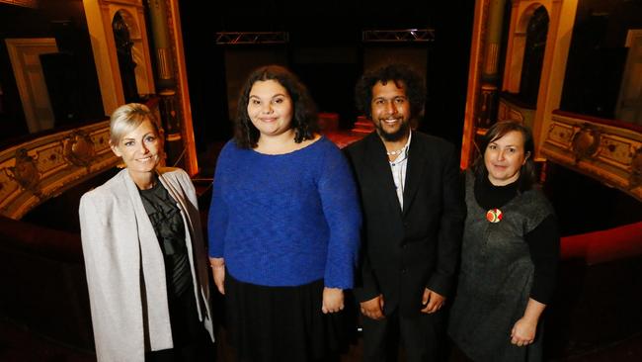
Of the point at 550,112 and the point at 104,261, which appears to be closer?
the point at 104,261

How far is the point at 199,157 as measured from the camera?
343 inches

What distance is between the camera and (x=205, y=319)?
5.18 ft

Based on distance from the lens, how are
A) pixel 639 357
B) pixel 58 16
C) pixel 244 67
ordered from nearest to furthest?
pixel 639 357 < pixel 58 16 < pixel 244 67

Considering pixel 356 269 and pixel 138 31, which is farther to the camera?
pixel 138 31

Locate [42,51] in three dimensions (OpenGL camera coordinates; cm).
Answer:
(-381, 177, -534)

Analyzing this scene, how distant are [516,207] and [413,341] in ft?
2.20

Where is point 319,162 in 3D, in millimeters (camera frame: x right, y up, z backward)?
(-5, 58, -1227)

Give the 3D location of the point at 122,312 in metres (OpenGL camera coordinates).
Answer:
(-0.66, -0.43, -1.29)

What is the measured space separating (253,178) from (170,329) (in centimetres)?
64

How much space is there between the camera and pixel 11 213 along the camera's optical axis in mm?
3988

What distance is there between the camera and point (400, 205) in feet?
4.56

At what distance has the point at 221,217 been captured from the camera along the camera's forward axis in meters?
1.41

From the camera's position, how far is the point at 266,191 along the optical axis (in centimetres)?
123

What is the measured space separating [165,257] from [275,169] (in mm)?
536

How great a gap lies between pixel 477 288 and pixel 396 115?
2.29ft

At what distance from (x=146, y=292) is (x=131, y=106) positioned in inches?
24.5

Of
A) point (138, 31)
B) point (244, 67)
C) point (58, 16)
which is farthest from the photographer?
point (244, 67)

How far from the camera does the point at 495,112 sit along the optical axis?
7098 millimetres

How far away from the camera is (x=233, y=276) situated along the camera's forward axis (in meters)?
1.39

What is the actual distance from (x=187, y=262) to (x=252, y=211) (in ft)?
1.30

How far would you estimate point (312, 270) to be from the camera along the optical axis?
1.32m

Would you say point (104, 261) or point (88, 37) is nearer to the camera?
point (104, 261)
